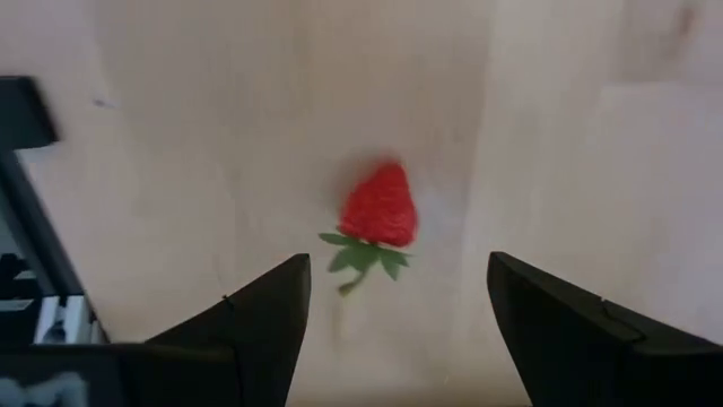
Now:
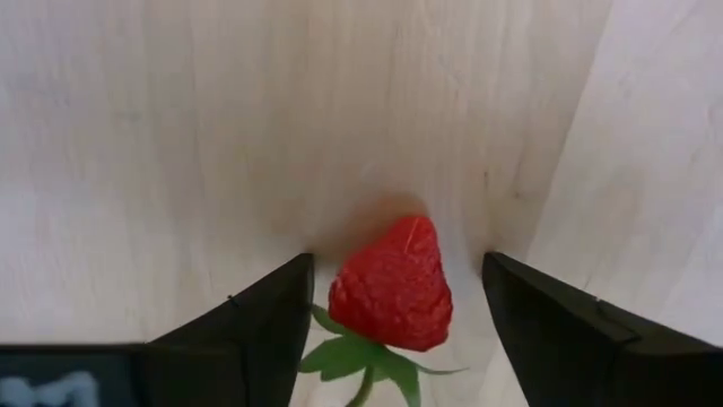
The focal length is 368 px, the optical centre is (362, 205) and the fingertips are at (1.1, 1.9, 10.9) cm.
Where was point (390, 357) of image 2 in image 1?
[379, 252]
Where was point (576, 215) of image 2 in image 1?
[493, 145]
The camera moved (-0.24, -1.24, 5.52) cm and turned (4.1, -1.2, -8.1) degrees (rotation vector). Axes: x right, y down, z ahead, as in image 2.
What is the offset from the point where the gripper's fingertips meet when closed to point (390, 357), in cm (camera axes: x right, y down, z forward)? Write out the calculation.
Same point in image 1: (379, 252)
Lens distortion: small
Without the rotation = (379, 252) rotated by (-4.1, 1.2, 8.1) degrees = (378, 282)
Shift in y = 282 - 357 = -75 px
Pixels from centre = 282 - 205 = 77 px
Depth = (focal length * move down - pixels from centre * move ahead) / shift = (368 * (-1.24) - 77 * 5.52) / (-75) = (-456.32 - 425.04) / (-75) = -881.36 / (-75) = 11.8 cm
Right of the camera = (x - centre x) * depth / focal length = (390 - 362) * 11.8 / 368 = 0.9 cm
Down from the camera = (y - centre y) * depth / focal length = (357 - 205) * 11.8 / 368 = 4.9 cm
From the fingertips = (right, down, depth) - fingertips = (0.9, 4.9, 11.8) - (1.1, 1.9, 10.9) = (-0.2, 3.0, 0.9) cm
Between the fingers? no
